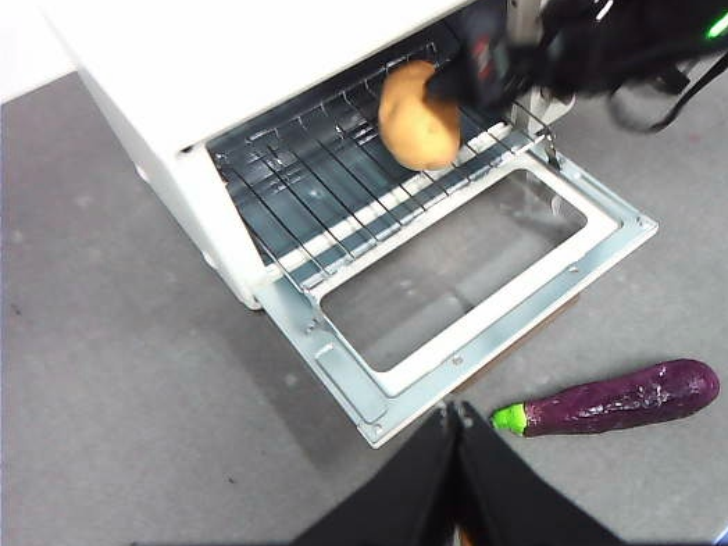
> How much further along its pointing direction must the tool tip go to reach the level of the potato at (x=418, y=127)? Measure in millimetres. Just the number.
373
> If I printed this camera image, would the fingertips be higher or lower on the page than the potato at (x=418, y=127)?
lower
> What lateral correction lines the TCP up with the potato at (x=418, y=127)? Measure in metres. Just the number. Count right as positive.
-0.028
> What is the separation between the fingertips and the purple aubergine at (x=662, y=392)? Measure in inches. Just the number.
14.0
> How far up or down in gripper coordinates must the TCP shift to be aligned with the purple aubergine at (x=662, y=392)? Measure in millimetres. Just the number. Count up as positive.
-149
